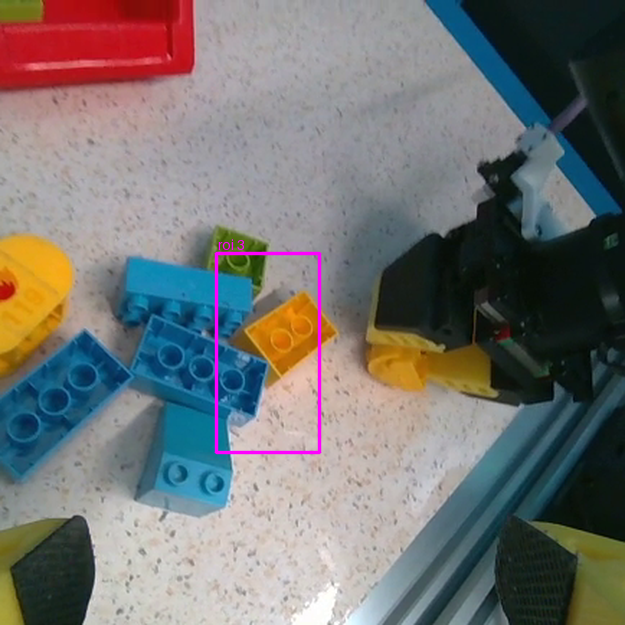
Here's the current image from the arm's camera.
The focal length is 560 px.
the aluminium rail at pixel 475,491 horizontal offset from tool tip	4.3 inches to the right
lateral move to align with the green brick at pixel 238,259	1.3 inches to the left
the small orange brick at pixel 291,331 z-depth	12.0 inches
